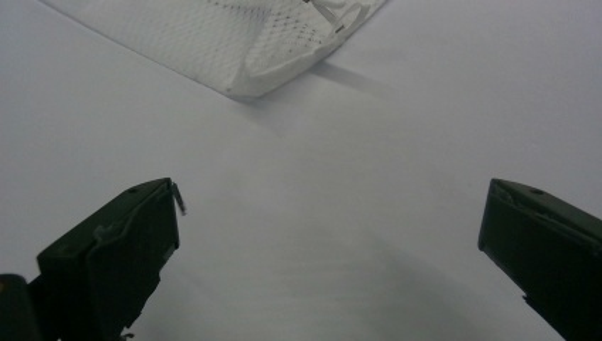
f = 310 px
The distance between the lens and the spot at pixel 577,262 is sixty millimetres.
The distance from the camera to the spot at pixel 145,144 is one hundred seventy-five millimetres.
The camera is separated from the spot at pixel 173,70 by two hundred four millimetres.
